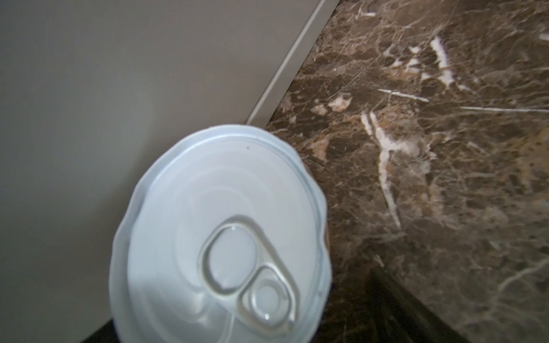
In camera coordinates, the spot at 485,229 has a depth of 9.4 centimetres.
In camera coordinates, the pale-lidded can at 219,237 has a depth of 6.2 centimetres.
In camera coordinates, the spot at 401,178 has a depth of 11.1 centimetres.
